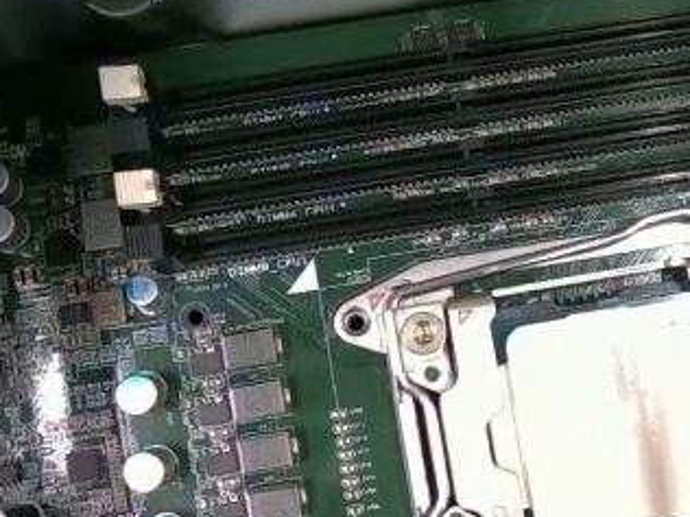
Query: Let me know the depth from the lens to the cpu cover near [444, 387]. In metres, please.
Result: Its depth is about 0.170 m.
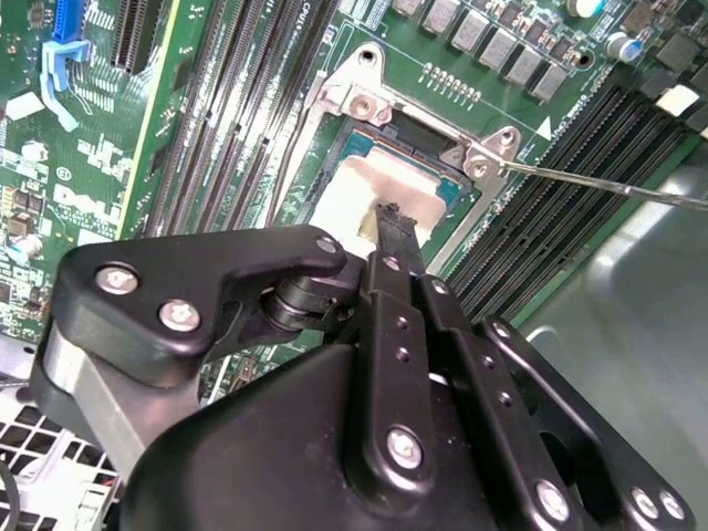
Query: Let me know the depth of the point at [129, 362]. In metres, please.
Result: Its depth is about 0.068 m.
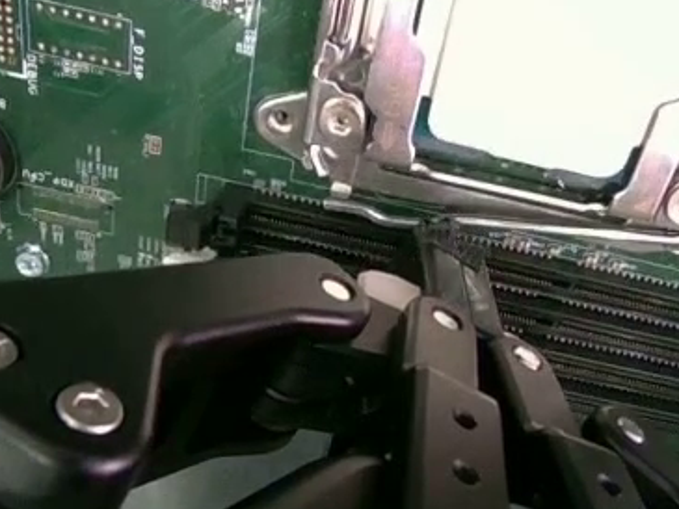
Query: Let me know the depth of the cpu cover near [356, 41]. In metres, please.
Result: Its depth is about 0.135 m.
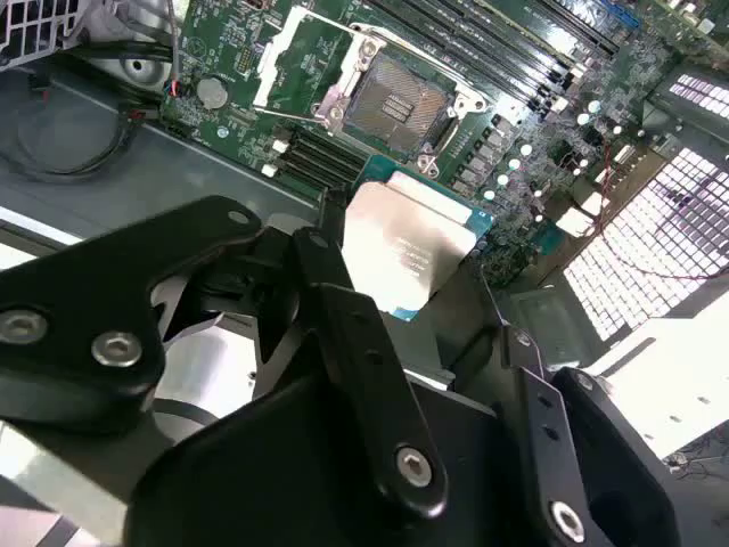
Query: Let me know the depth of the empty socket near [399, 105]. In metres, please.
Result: Its depth is about 0.304 m.
